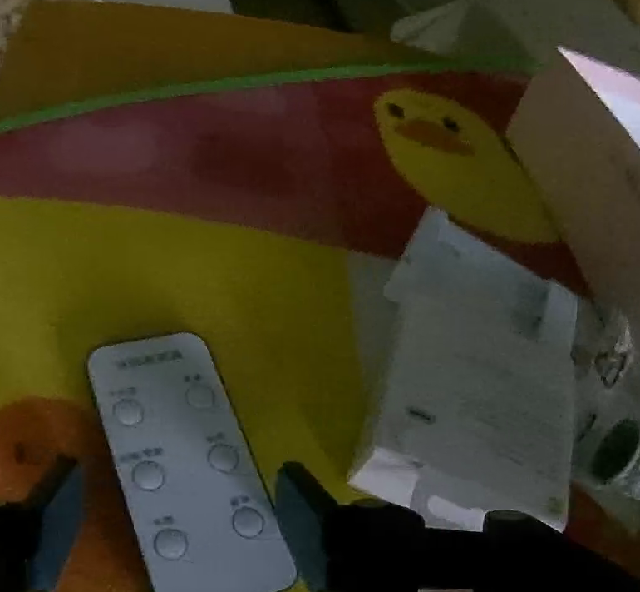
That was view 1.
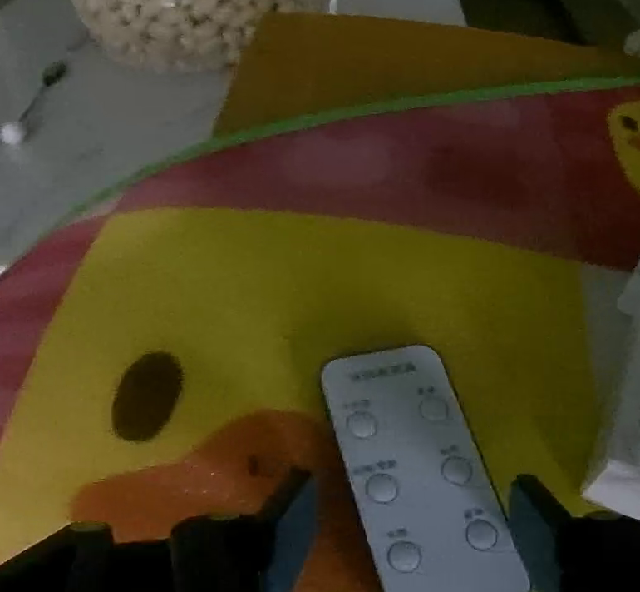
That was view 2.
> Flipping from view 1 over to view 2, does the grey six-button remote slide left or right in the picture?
right
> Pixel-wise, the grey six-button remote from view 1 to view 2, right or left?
right
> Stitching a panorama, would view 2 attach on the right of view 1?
no
